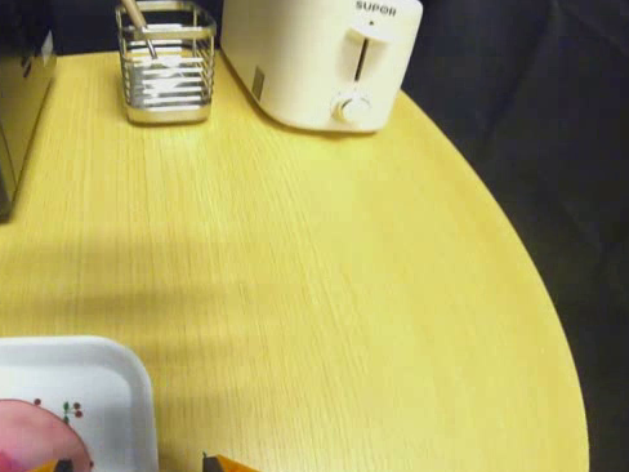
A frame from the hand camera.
For the log: distance between the white toaster at (x=319, y=41) and the spot at pixel (x=38, y=426)? (Unit: centimetres) Roughly is fine.
~35 cm
The round yellow wooden table at (x=306, y=325) and the spot at pixel (x=112, y=93): distance? (Unit: centimetres) Roughly is fine.
~30 cm
Need the closer of the round yellow wooden table at (x=306, y=325) and the white toaster at (x=319, y=41) to the camera.
the round yellow wooden table
Is the spot at pixel (x=386, y=335) more than 14 cm from where the picture was taken? (yes/no)
yes
Say the depth of the spot at pixel (x=181, y=363). (Unit: centimetres) Roughly is fine.
~21 cm
how far behind the spot at pixel (x=203, y=65), depth-wise, is the spot at pixel (x=217, y=58)? (Unit: centimetres) Roughly is fine.
~12 cm
Find out if the spot at pixel (x=38, y=426) is farther than 10 cm from the camera
(yes/no)
yes
For this photo, is the spot at pixel (x=112, y=93) or the spot at pixel (x=21, y=44) closer to the camera?
the spot at pixel (x=21, y=44)
